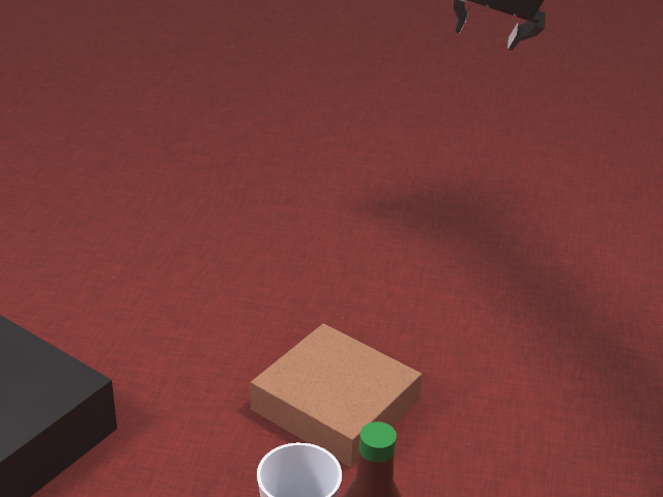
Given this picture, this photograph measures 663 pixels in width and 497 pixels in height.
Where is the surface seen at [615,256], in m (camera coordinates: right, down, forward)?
(0.398, 0.011, 1.510)

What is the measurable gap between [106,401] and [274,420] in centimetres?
18.8

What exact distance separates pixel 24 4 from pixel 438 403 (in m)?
1.336

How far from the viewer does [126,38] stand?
6.678ft

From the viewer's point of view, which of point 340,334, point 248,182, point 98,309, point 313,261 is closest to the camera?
point 340,334

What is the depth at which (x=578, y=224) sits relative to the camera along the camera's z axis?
157.3cm

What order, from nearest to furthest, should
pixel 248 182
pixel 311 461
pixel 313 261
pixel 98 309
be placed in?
pixel 311 461
pixel 98 309
pixel 313 261
pixel 248 182

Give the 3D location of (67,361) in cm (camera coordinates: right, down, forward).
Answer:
(-28.9, 12.4, 118.0)

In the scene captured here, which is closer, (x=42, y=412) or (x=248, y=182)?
(x=42, y=412)

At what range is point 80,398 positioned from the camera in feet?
3.723

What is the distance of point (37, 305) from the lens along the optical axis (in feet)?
4.514

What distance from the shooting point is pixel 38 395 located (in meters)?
1.137

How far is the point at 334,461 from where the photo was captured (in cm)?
102.8

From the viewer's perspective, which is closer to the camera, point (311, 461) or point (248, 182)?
point (311, 461)

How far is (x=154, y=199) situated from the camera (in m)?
1.588

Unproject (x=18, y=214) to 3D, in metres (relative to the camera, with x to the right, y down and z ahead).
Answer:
(-0.448, -0.048, 1.543)

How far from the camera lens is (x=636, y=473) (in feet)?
3.857

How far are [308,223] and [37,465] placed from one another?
578 millimetres

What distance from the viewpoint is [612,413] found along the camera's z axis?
4.105 ft

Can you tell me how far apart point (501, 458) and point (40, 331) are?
581mm

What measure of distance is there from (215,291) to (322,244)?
0.179m

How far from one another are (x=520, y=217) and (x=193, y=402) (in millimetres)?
595
